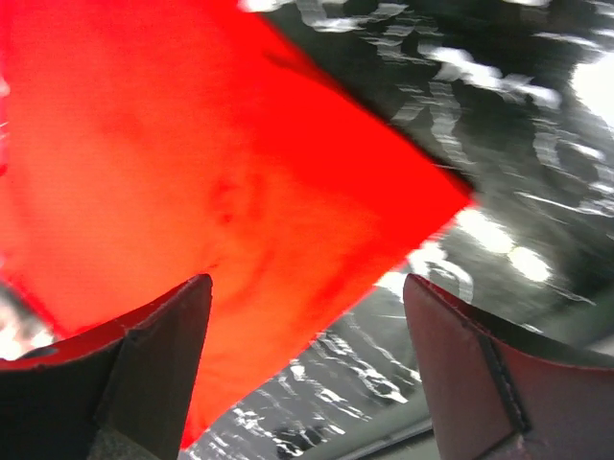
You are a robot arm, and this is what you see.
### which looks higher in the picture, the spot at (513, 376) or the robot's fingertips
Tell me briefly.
The robot's fingertips are higher in the picture.

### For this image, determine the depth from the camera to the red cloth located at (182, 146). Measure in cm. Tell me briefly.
Its depth is about 27.0 cm.

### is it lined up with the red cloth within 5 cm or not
no

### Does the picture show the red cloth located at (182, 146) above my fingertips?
Yes.

